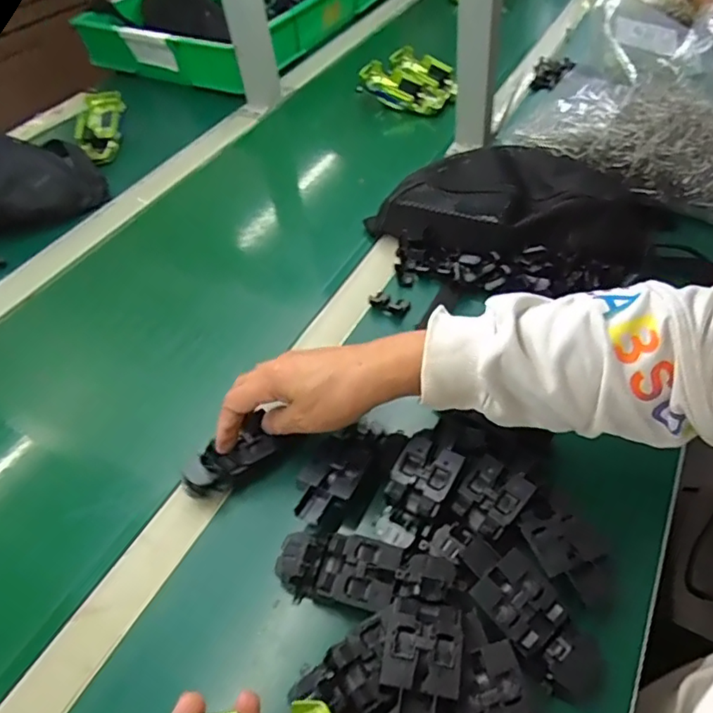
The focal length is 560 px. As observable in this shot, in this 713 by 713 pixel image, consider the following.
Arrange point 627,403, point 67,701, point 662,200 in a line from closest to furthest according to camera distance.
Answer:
point 627,403
point 67,701
point 662,200

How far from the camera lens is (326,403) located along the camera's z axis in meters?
0.385

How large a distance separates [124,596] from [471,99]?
0.631m

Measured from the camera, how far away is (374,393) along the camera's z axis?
1.246 ft

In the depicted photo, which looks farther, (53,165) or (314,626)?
(53,165)

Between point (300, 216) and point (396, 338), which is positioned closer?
point (396, 338)

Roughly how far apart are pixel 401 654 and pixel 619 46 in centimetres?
64.8

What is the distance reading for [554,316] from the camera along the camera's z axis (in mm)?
354

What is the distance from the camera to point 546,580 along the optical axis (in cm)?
36.1

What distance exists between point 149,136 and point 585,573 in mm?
938

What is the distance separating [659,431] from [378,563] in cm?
20.2

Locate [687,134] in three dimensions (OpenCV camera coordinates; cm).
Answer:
(34.2, -22.9, 55.4)

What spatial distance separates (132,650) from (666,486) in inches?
16.05

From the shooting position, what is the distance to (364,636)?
354mm

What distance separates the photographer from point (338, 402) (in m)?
0.383

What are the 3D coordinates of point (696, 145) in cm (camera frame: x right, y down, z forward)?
(35.1, -21.7, 55.3)

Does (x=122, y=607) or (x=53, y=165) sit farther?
(x=53, y=165)

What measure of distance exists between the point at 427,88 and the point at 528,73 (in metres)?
0.166

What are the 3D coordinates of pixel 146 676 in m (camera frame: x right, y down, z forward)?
(-0.142, 0.217, 0.406)

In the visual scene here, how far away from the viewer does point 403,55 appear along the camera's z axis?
2.885 feet

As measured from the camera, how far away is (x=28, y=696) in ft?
1.216

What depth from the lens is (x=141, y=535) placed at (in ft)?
1.403

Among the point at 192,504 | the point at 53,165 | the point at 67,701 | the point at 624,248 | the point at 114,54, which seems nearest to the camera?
the point at 67,701
